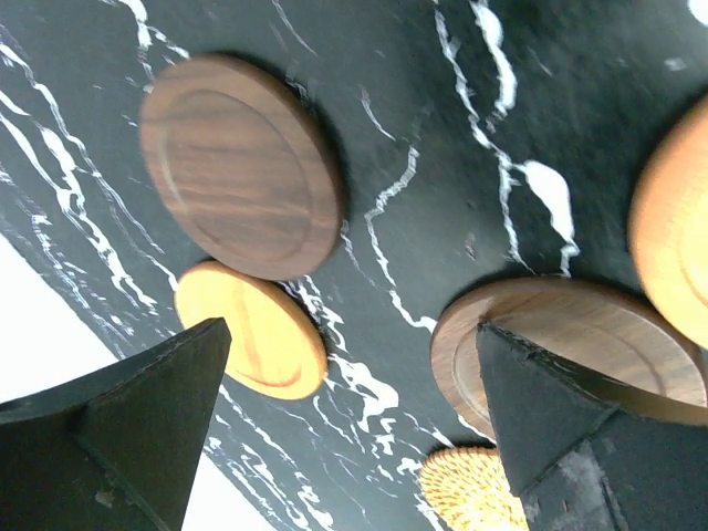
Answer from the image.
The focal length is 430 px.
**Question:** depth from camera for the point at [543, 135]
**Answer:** 11.2 cm

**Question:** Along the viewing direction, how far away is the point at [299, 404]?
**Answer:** 25.5 cm

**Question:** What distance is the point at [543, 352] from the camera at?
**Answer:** 10.6 cm

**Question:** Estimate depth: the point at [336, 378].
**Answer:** 22.2 cm

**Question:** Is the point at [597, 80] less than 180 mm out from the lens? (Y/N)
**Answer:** Y

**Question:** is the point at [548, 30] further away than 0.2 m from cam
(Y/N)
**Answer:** N

